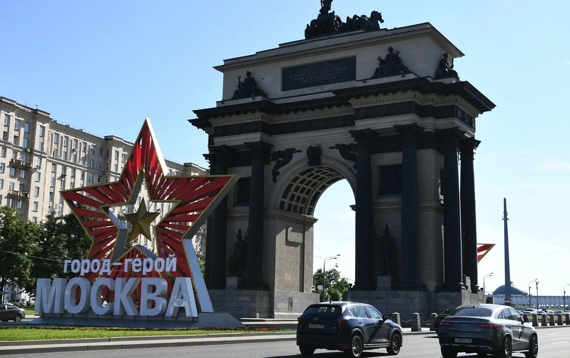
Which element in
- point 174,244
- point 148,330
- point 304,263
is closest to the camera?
point 148,330

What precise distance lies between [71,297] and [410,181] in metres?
24.2

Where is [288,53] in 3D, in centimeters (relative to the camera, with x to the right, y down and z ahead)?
(29, -1047, 5612)

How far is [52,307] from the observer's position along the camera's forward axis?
39.1 m

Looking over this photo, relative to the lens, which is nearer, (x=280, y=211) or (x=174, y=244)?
(x=174, y=244)

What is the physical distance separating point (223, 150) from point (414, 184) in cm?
1732

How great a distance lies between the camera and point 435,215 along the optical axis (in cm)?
4928

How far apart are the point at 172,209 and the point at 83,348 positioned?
17.4 m

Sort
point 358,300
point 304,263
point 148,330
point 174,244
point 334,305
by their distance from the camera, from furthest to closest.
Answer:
point 304,263, point 358,300, point 174,244, point 148,330, point 334,305

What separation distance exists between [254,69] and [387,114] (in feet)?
46.5

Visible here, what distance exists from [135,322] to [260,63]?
28367 millimetres

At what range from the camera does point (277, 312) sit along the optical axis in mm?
52844

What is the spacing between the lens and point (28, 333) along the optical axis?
2656 centimetres

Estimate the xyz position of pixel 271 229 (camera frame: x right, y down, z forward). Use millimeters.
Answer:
(-1132, 4161, 55062)

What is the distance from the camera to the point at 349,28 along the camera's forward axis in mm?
56000

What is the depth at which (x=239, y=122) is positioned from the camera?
186 ft

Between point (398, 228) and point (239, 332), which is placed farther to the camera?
point (398, 228)

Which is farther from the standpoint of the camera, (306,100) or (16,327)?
(306,100)

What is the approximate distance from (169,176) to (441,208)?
21.3 m

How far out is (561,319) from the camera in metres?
61.2

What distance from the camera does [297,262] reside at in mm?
57156

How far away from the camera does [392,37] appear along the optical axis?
52.0 meters

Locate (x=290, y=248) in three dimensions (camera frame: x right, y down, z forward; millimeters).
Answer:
(463, 5881, 56625)
